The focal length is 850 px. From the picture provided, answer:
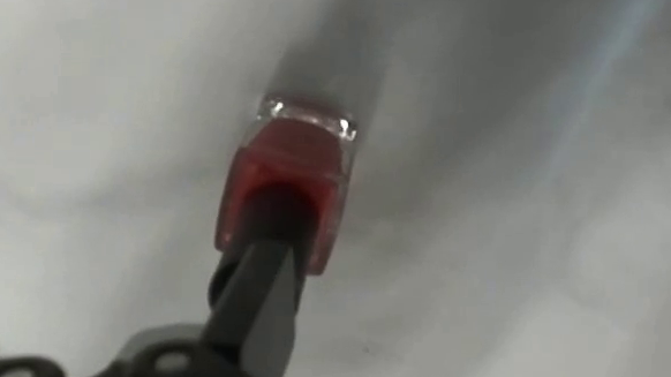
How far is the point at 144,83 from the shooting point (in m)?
0.222

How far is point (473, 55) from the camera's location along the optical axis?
0.220 meters

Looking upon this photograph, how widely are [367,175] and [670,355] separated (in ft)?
0.362

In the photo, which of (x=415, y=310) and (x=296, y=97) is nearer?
(x=296, y=97)

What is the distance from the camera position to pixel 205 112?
22.5cm

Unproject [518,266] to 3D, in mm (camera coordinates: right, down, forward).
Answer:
(53, 23, 245)

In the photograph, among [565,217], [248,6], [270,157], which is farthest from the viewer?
[565,217]

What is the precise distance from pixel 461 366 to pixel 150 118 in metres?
0.117

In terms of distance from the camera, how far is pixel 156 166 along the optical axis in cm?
23.1

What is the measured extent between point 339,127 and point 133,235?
6.6 cm

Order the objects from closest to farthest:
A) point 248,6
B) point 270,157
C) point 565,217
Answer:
point 270,157 < point 248,6 < point 565,217

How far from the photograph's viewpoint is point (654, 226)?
24.2 cm

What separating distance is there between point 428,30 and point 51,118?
102 millimetres

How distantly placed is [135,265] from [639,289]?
0.480 ft

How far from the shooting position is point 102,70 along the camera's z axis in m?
0.220

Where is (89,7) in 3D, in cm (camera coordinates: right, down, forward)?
(-6.2, -4.6, 21.4)

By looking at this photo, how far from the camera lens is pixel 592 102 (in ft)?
0.743

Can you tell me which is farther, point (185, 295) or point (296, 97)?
point (185, 295)

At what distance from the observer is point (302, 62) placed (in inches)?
8.65

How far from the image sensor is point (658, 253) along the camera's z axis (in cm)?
24.5

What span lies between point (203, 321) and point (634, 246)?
4.98 inches

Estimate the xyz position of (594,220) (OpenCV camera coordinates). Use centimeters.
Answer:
(7.4, 0.9, 24.1)

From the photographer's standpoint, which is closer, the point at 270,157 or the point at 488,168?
the point at 270,157
